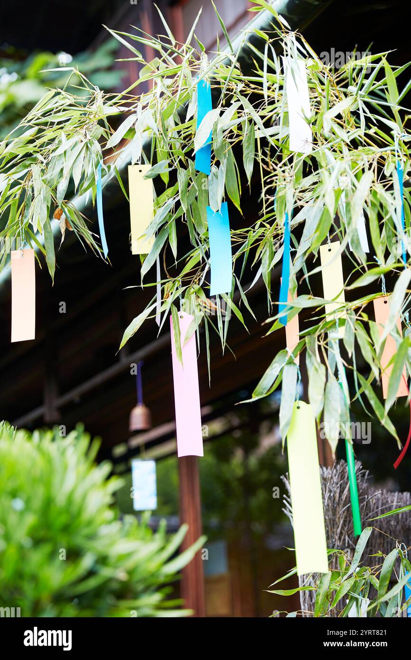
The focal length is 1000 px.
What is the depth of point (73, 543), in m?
1.670
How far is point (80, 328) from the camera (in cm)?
393.9
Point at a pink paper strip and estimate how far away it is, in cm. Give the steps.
Pixel: (187, 392)
Edges: (182, 311), (191, 455)
Apparent span = √((191 − 182)² + (455 − 311)²) = 144 px
Real span ≈ 25.6 cm
Depth = focal length × real span / apparent span = 1000 × 25.6 / 144 = 177.8 cm
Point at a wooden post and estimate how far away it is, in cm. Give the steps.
Pixel: (192, 534)
Edges: (188, 456), (194, 616)
Apparent span = √((194 − 188)² + (616 − 456)²) = 160 px
Real span ≈ 66.9 cm
Depth = focal length × real span / apparent span = 1000 × 66.9 / 160 = 418.1 cm
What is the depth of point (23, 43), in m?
4.131
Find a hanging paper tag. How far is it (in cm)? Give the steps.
Pixel: (305, 491)
Edges: (299, 401), (312, 571)
Apparent span = √((312 − 299)² + (571 − 401)²) = 170 px
Real span ≈ 26.6 cm
Depth = focal length × real span / apparent span = 1000 × 26.6 / 170 = 156.5 cm
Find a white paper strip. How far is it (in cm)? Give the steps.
Pixel: (297, 105)
Edges: (294, 58), (303, 153)
Apparent span = √((303 − 294)² + (153 − 58)²) = 95 px
Real span ≈ 15.8 cm
Depth = focal length × real span / apparent span = 1000 × 15.8 / 95 = 166.3 cm
